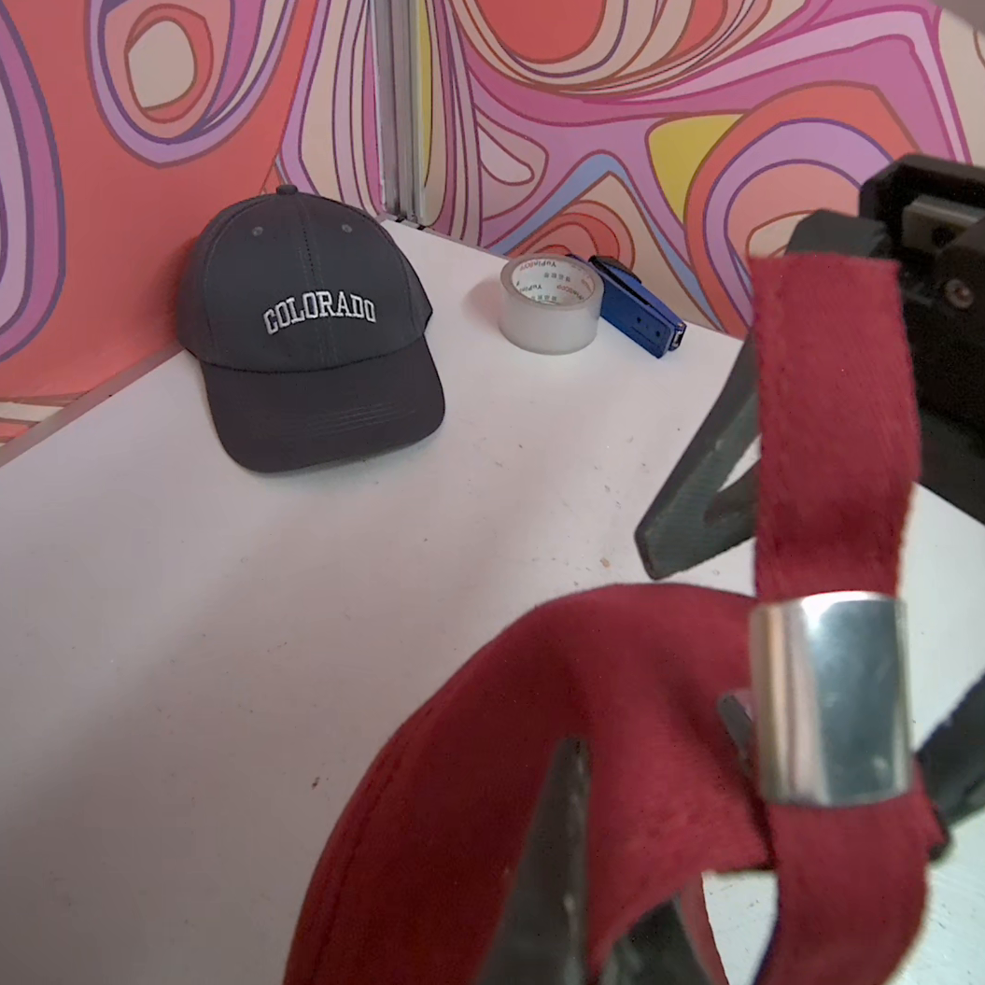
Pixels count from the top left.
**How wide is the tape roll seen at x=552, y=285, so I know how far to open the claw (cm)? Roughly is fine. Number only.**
9

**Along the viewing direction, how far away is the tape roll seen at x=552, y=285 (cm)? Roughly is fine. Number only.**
61

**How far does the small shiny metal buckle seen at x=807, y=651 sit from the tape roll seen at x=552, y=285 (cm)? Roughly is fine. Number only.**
56

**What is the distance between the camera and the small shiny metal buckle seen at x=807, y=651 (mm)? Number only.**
74

